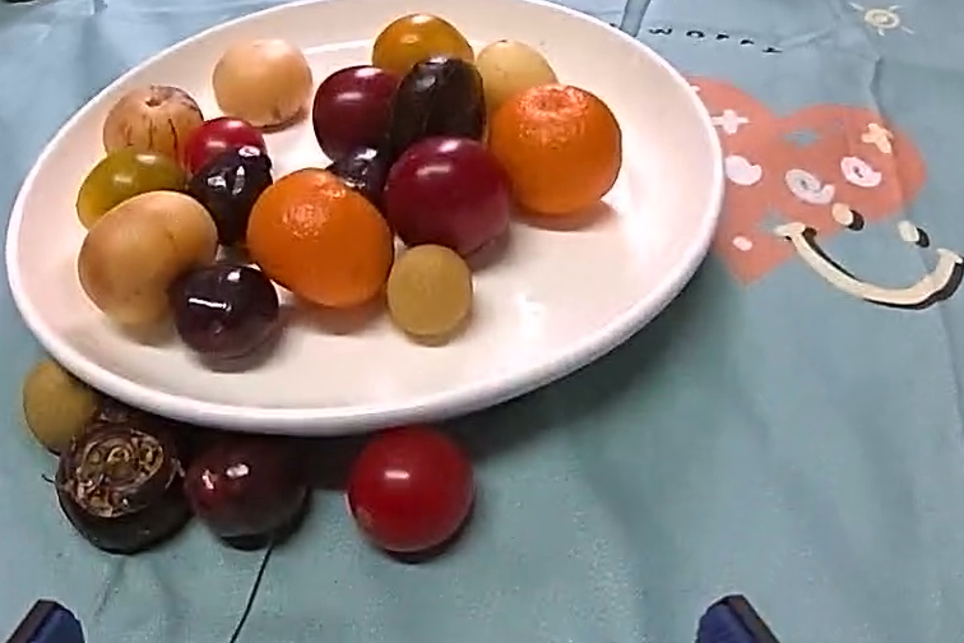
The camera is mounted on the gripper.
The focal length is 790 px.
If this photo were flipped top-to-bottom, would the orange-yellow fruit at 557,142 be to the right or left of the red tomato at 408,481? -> right
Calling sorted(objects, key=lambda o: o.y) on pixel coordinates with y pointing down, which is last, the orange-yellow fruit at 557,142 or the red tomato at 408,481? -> the red tomato
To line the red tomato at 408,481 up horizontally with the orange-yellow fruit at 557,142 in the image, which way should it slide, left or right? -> right
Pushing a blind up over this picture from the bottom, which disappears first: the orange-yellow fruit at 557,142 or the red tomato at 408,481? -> the red tomato
